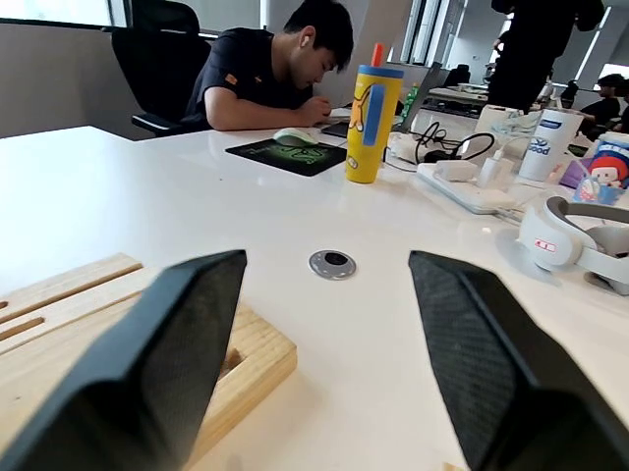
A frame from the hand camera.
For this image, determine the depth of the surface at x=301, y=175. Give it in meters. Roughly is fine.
0.62 m

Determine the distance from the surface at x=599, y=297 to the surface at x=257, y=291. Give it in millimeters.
406 mm

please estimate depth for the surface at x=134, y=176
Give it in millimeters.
514 mm

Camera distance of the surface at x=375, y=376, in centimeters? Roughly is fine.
23 cm

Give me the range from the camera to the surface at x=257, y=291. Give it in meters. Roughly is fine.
0.30 m

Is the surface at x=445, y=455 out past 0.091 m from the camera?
Yes

